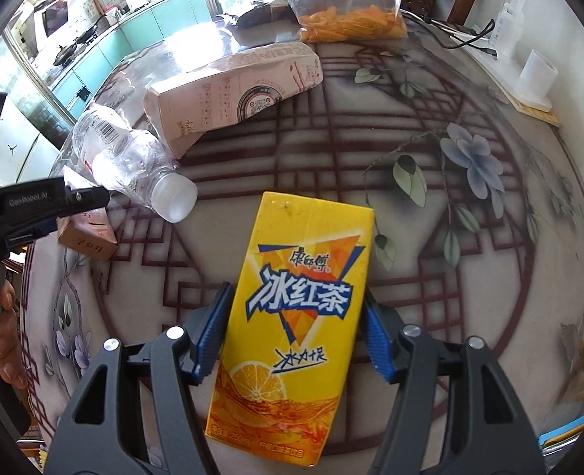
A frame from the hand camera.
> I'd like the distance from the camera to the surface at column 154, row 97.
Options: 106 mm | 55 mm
106 mm
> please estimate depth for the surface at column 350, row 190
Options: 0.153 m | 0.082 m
0.153 m
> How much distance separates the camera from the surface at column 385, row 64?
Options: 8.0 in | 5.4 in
8.0 in
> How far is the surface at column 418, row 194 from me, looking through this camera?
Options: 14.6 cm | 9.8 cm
14.6 cm
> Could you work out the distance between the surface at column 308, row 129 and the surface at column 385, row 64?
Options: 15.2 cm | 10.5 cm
15.2 cm
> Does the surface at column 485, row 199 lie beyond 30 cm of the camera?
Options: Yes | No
No
